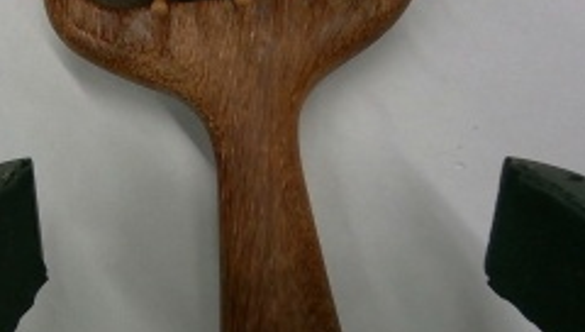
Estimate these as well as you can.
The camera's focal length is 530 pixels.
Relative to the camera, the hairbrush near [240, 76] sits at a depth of 10.5 cm.
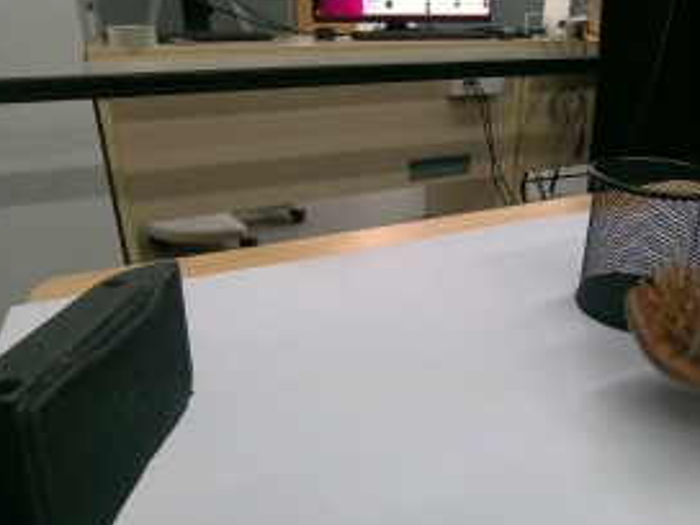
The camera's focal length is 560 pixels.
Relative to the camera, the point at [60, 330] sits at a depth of 7.2 cm.
